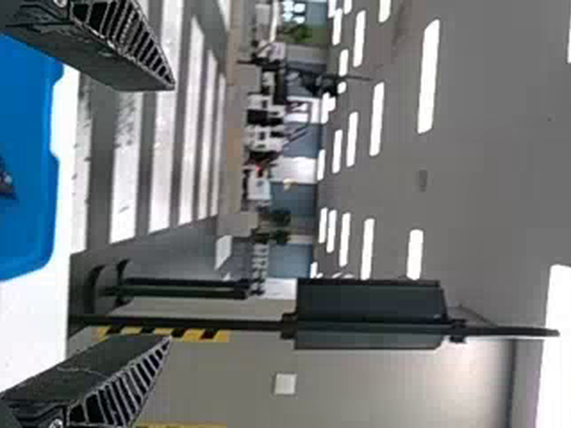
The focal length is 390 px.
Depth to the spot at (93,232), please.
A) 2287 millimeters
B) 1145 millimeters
A) 2287 millimeters
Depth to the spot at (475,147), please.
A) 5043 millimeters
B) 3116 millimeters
B) 3116 millimeters
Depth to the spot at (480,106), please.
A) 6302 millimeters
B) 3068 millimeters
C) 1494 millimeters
B) 3068 millimeters
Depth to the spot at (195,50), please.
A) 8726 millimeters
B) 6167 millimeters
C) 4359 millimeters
C) 4359 millimeters
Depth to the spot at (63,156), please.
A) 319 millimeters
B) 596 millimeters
B) 596 millimeters
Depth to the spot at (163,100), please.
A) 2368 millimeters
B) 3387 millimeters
B) 3387 millimeters
